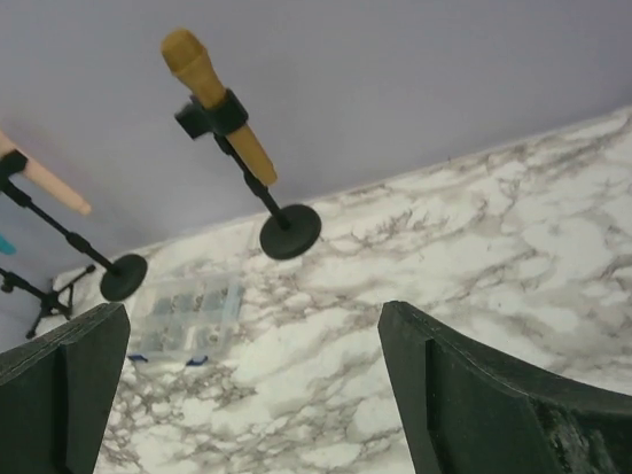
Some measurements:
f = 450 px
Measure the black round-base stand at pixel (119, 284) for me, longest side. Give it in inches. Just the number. 4.1
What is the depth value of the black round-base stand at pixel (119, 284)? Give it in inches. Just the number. 34.6
